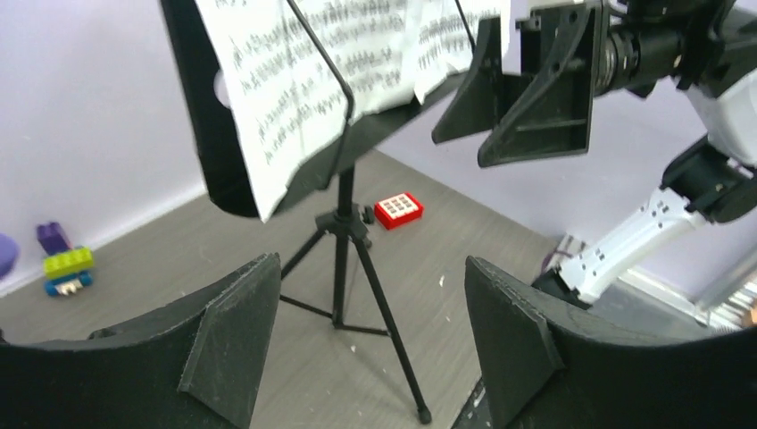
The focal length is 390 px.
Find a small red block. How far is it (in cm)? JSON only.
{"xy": [398, 210], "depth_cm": 87.4}
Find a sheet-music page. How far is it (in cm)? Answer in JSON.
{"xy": [395, 44], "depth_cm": 30.7}
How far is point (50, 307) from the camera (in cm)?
63.8
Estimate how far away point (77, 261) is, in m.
0.641
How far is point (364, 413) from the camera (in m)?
0.573
